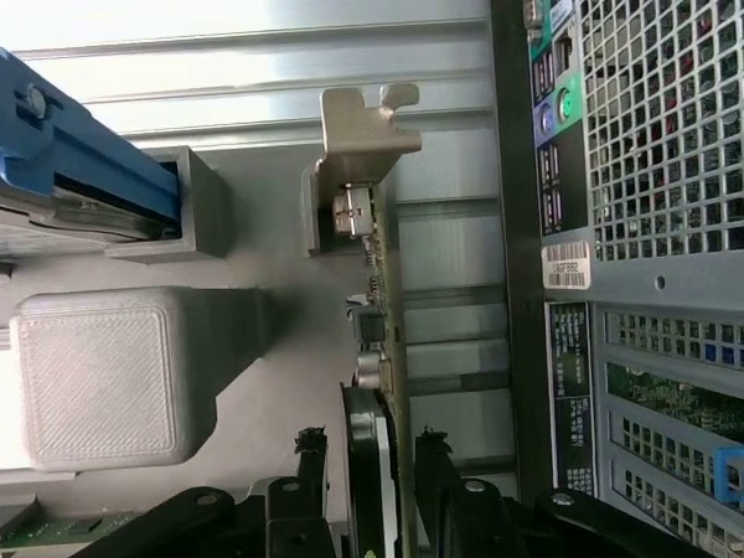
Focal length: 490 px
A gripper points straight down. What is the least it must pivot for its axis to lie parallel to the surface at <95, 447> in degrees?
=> 81°
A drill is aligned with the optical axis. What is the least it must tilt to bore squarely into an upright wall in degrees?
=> 84°
